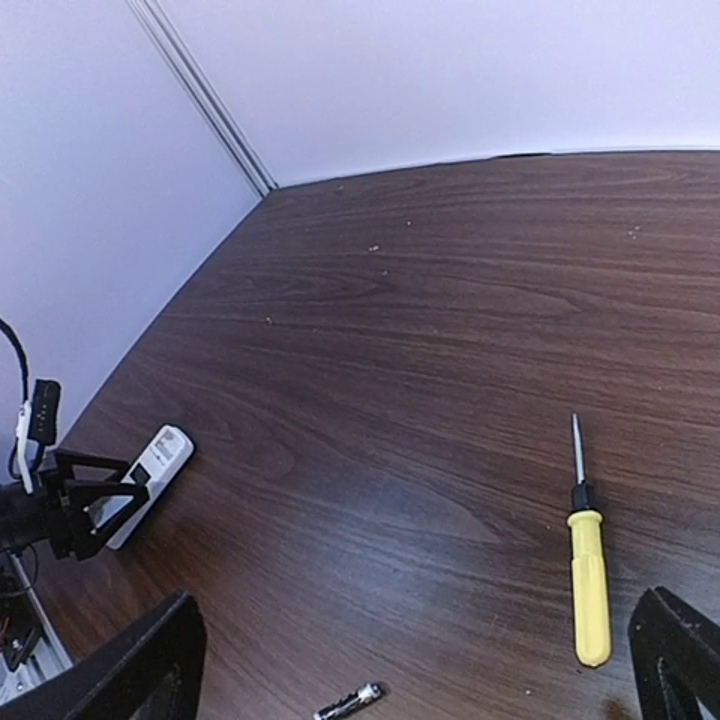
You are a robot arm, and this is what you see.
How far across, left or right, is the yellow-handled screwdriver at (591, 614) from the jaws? 8.6cm to the right
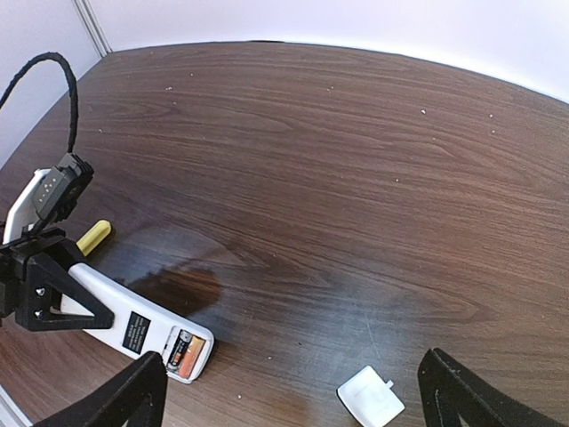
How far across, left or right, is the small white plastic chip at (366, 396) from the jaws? 5.9cm to the right
